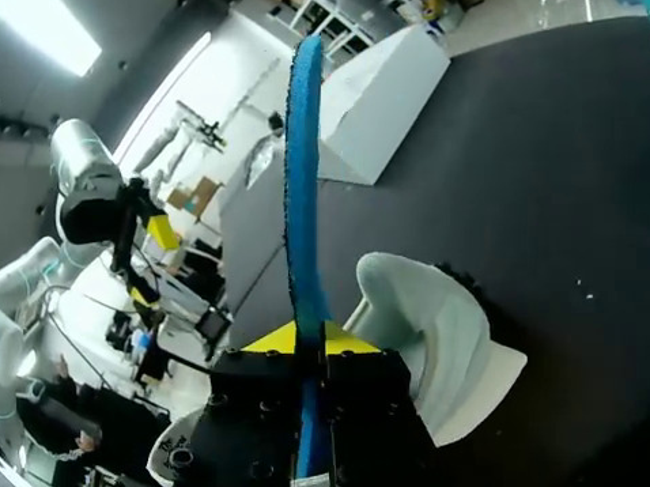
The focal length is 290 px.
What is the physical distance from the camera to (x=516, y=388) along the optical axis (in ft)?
0.447

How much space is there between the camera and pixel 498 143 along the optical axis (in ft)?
0.817

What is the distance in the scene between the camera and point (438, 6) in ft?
7.095

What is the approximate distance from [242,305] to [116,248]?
1.023ft

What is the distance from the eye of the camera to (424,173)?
33.1cm

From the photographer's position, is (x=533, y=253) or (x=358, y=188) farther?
(x=358, y=188)

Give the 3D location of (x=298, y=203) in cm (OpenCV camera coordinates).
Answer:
(-0.8, -1.3, 9.1)

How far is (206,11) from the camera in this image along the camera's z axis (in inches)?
132.81

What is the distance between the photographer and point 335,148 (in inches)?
14.96

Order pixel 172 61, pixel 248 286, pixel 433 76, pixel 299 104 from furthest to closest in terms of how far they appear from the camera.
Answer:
pixel 172 61
pixel 248 286
pixel 433 76
pixel 299 104

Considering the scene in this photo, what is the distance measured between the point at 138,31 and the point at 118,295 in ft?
14.556

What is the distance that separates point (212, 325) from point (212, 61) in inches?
168.45

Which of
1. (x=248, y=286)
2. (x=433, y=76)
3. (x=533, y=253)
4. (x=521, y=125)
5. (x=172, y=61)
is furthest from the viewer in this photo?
(x=172, y=61)

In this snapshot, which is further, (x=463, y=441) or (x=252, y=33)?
(x=252, y=33)

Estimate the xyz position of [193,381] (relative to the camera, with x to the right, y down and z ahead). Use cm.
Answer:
(-142.2, 156.3, 269.8)

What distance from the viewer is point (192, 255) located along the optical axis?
4.135m

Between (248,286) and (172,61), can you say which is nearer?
(248,286)

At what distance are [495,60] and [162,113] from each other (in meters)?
4.943

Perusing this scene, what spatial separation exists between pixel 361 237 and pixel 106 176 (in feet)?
1.226

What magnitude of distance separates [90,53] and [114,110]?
102.74 inches

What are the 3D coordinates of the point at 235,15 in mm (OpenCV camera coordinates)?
(-1532, -3957, 3695)

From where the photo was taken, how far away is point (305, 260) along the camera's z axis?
0.315 feet

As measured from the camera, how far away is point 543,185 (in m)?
0.186
